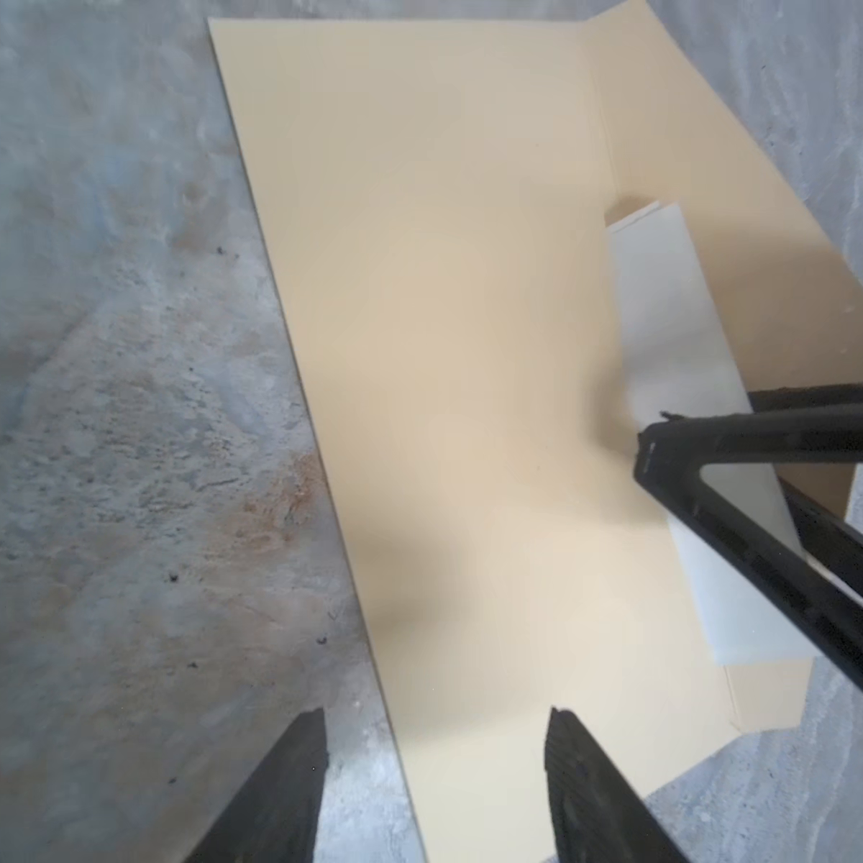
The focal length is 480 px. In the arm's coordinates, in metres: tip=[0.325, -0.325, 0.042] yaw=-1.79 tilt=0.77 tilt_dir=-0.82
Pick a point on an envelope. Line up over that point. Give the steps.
Envelope: at (449, 151)
Going straight down, the gripper lands at: (368, 691)
Gap right in the picture ~ 0.020 m
Gap up in the picture ~ 0.145 m
Picture right, in the arm's axes = (cos(yaw), sin(yaw)) = (cos(-1.79), sin(-1.79)) = (-0.217, -0.976)
Picture up, in the arm's axes = (-sin(yaw), cos(yaw)) = (0.976, -0.217)
Move = gap right * picture right + gap up * picture up = 0.020 * (-0.217, -0.976) + 0.145 * (0.976, -0.217) = (0.137, -0.051) m
Target = tip + move = (0.325, -0.325) + (0.137, -0.051) = (0.462, -0.376) m
Length of the move = sqrt(0.137**2 + (-0.051)**2) = 0.146 m
Lined up before the move (within 0.02 m)? 0.146 >= 0.02, so no
